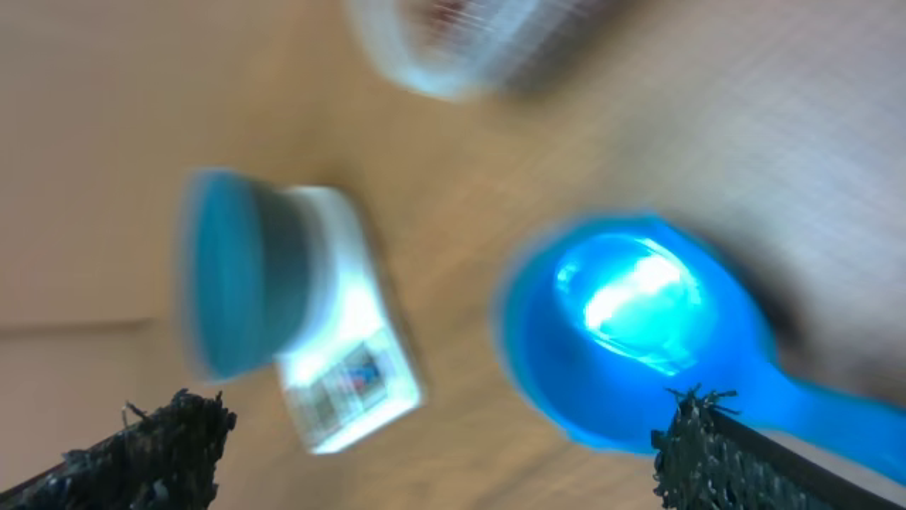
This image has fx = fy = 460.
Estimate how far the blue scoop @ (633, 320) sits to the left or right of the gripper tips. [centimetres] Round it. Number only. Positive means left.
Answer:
-8
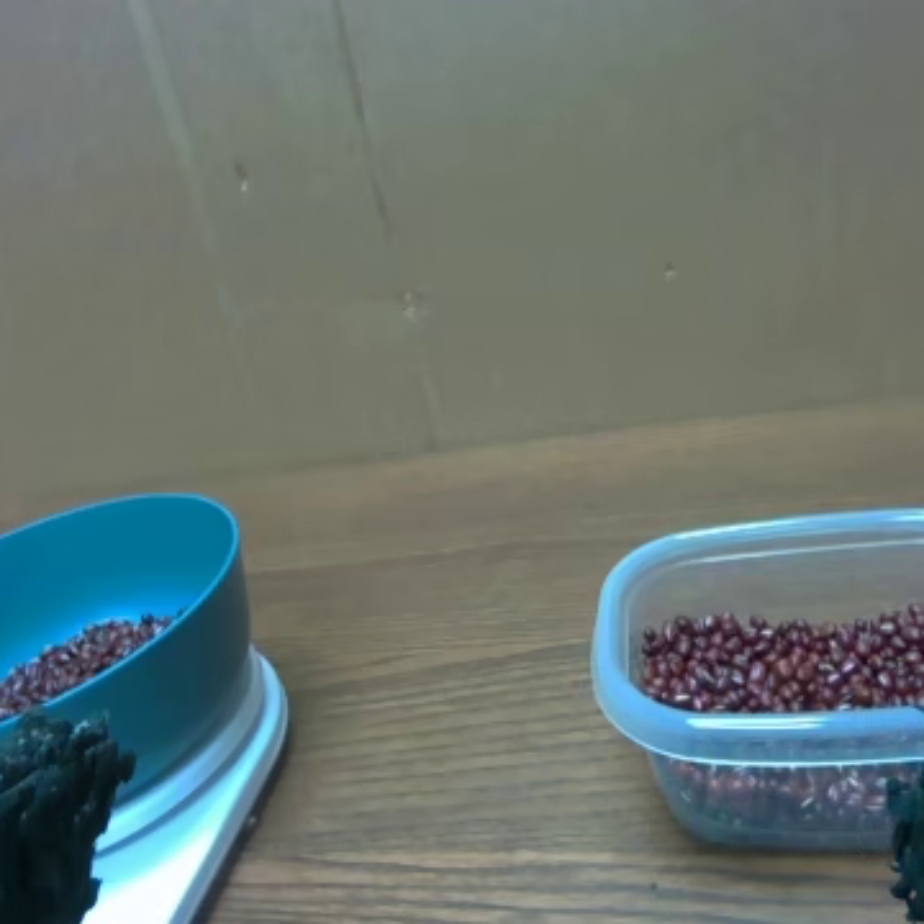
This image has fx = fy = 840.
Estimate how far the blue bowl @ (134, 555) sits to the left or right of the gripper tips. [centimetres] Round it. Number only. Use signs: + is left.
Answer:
+19
